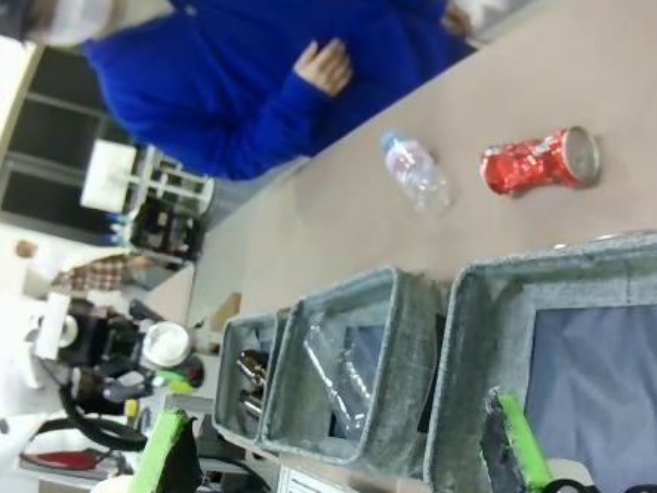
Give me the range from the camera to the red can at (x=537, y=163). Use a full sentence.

From the lens, the red can at (x=537, y=163) is about 49.1 centimetres away.

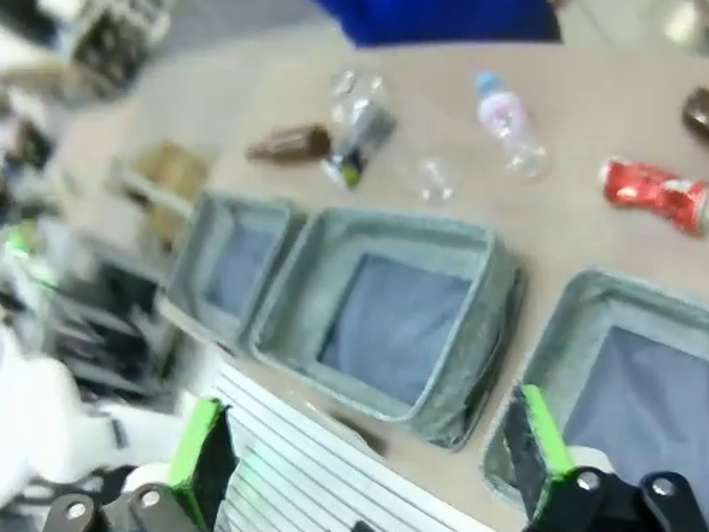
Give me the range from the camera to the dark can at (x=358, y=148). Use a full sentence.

From the lens, the dark can at (x=358, y=148) is about 78.2 centimetres away.

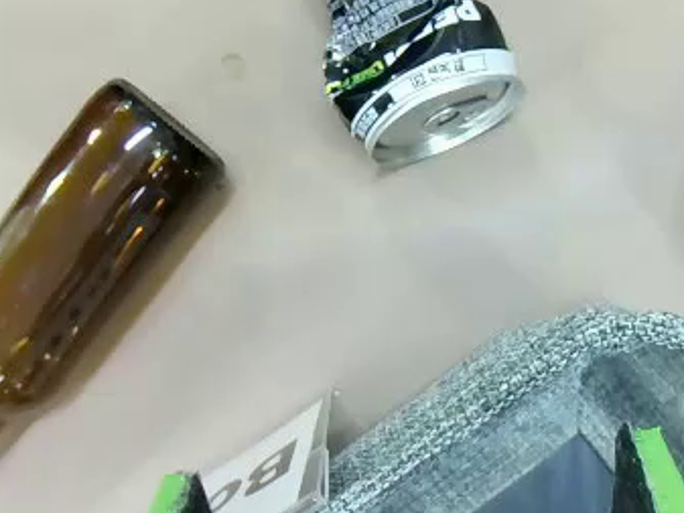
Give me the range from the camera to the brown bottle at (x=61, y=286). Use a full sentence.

From the lens, the brown bottle at (x=61, y=286) is about 23.2 centimetres away.

